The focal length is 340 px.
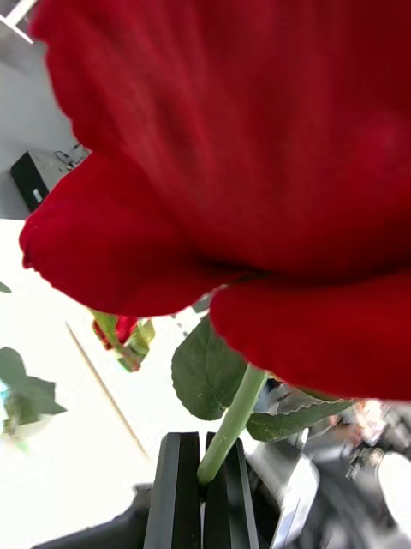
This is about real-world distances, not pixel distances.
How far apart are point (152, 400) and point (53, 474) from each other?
0.252m

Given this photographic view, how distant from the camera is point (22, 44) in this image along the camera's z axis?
340.2cm

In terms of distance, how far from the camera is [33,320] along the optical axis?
0.530 m

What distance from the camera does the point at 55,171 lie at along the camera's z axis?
6.991 ft

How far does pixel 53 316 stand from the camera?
57.0cm

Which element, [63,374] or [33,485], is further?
[63,374]

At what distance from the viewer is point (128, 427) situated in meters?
0.567

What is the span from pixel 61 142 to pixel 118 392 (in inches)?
111.99

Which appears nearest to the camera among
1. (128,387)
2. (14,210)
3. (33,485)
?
(33,485)

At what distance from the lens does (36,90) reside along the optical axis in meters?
3.033

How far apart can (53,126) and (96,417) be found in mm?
3038

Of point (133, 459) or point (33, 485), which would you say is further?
point (133, 459)

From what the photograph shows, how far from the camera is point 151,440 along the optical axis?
0.579 meters

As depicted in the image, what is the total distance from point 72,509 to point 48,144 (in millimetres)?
2802

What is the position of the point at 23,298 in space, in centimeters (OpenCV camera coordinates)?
(-29.0, 3.9, 53.8)

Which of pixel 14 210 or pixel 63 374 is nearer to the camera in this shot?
pixel 63 374

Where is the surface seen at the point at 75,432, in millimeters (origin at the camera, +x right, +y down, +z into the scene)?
(-183, 226, 476)

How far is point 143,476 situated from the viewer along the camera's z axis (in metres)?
0.532

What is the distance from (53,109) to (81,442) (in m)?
3.420

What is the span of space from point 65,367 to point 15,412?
0.113 m

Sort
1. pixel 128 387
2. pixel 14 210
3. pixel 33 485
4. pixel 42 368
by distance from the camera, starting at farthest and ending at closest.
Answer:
pixel 14 210, pixel 128 387, pixel 42 368, pixel 33 485

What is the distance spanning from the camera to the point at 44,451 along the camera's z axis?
0.422 meters

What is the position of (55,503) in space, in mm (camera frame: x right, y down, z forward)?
(-177, 274, 397)
